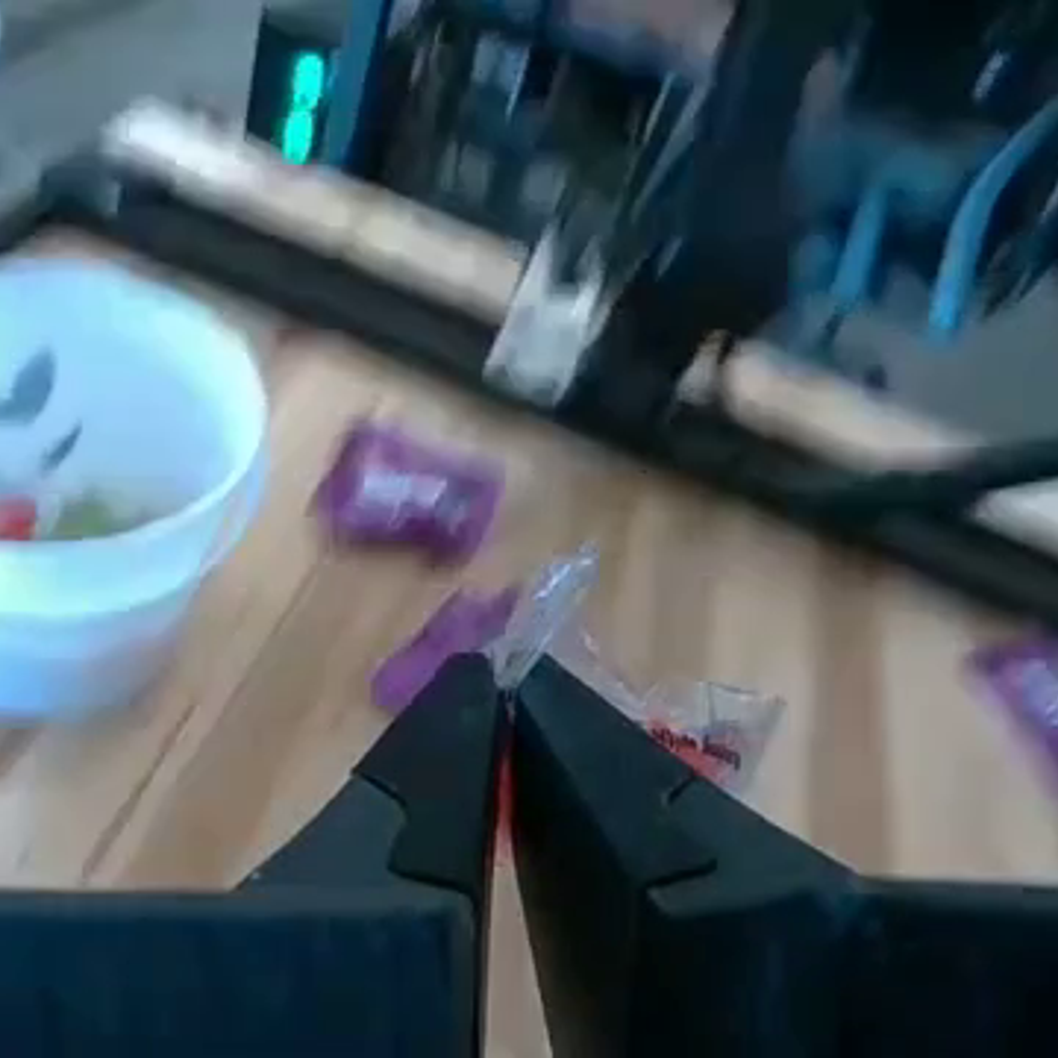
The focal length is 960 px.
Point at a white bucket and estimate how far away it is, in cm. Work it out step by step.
Position in the image: (42, 371)
Endpoints: (29, 260), (29, 718)
Apparent span = 718 - 260 = 458 px
True span ≈ 17.1 cm
Distance = focal length * true span / apparent span = 960 * 17.1 / 458 = 35.8 cm
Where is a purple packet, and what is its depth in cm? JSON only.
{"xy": [1053, 706], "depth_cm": 50.8}
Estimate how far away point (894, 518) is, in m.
0.565
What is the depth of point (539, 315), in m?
0.607
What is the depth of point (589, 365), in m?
0.563
